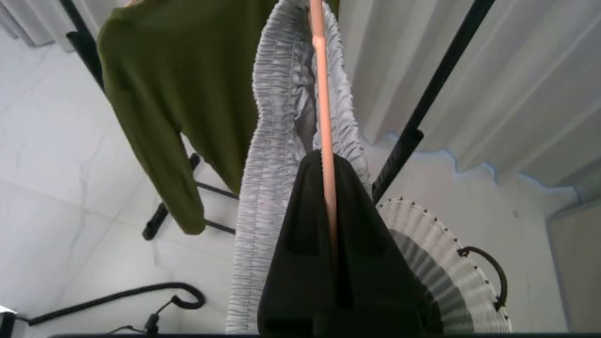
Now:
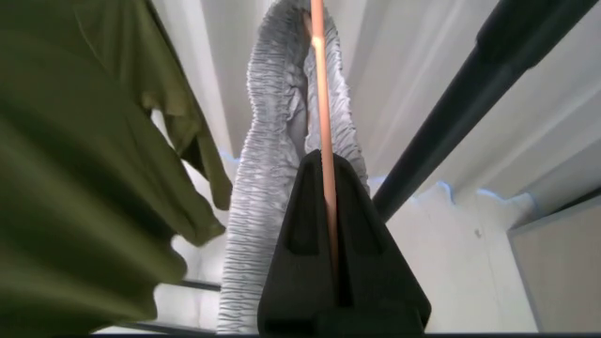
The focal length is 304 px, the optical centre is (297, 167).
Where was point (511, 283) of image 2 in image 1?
[542, 261]
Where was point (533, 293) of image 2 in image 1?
[564, 273]
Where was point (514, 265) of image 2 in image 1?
[548, 247]
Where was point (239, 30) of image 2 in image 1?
out of view
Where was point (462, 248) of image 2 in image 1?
[498, 224]
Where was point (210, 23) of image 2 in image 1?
out of view
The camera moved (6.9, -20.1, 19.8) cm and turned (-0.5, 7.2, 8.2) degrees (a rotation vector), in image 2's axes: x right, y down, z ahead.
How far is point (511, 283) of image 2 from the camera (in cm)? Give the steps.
Match in image 1: (542, 261)
Lens distortion: too large to triangulate
Estimated depth ≈ 112.6 cm
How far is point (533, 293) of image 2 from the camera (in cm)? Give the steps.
Match in image 1: (564, 273)
Lens distortion: too large to triangulate
Estimated depth ≈ 109.9 cm
